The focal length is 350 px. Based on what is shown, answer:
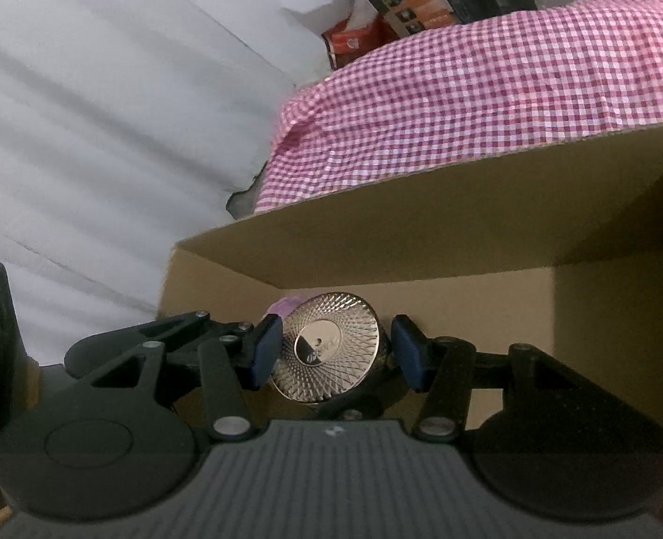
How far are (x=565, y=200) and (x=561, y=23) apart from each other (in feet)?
0.734

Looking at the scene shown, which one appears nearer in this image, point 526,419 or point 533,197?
point 526,419

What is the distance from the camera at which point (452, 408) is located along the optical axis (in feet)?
0.208

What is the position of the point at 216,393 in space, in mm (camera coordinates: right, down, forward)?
(-25, 27, 69)

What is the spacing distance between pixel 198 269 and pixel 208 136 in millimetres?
1100

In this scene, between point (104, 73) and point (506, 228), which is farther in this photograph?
point (104, 73)

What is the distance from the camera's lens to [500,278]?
0.214 meters

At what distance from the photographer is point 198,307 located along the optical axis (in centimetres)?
29.6

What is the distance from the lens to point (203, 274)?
301 millimetres

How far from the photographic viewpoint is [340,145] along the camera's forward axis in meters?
0.353

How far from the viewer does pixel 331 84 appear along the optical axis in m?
0.348

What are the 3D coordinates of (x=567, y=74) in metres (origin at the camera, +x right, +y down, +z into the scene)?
(0.186, -0.149, 0.193)

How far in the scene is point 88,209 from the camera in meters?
0.941

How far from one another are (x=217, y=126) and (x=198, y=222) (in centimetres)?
38.4

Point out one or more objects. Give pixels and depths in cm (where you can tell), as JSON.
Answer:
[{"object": "white wall", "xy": [96, 120], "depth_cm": 89.8}, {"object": "open cardboard box", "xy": [423, 222], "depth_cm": 17.6}, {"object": "round gold jar", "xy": [330, 353]}]

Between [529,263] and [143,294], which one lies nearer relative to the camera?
[529,263]

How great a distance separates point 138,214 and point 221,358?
4.022ft

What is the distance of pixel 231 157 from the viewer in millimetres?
1308
